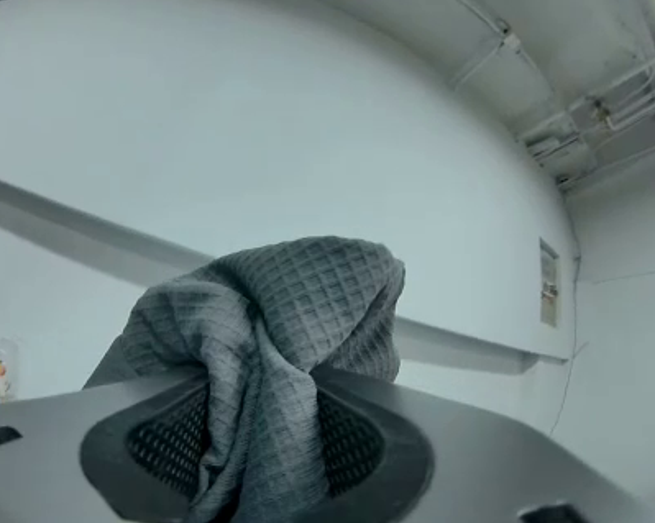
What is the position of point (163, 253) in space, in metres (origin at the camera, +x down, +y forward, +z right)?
(-0.022, 0.690, -0.532)

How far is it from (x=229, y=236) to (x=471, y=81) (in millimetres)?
1885

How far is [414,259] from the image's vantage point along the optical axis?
3.105ft

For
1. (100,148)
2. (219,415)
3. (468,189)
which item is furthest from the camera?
(468,189)

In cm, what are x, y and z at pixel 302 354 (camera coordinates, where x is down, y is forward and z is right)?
(3.2, 8.3, -0.8)

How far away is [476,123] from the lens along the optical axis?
4.677ft

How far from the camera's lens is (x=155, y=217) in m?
0.559

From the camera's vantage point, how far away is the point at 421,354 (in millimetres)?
1104

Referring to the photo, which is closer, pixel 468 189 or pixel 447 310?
pixel 447 310

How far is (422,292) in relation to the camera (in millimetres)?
940

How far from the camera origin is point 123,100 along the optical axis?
53.8cm

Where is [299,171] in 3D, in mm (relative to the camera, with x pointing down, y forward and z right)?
(-300, 787, -85)

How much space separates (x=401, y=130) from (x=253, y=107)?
0.672 m

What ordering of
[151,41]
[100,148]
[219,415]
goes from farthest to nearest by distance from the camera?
[151,41]
[100,148]
[219,415]

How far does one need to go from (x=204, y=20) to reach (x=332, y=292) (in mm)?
1327

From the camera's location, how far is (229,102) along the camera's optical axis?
2.327 ft

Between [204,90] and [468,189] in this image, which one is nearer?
[204,90]

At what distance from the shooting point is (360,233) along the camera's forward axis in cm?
85.3

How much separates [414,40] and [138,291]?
6.647ft

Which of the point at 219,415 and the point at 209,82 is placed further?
the point at 209,82

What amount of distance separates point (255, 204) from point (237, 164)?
143 mm

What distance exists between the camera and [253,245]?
0.677m

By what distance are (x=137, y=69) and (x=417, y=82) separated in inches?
55.08
